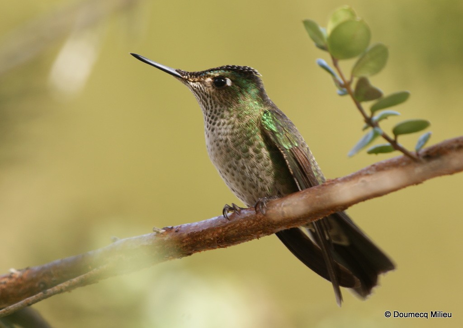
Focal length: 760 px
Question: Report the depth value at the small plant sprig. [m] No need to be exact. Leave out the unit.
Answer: 0.22

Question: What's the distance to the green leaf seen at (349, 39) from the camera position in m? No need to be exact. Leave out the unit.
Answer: 0.22

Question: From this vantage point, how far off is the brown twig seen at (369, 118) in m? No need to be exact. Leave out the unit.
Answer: 0.22

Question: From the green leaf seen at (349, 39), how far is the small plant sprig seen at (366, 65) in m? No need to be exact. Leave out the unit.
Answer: 0.01

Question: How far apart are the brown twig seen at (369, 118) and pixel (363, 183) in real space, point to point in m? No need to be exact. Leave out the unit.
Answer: 0.02

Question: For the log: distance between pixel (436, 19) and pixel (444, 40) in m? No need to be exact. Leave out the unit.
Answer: 0.01

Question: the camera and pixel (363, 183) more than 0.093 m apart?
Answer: Yes.

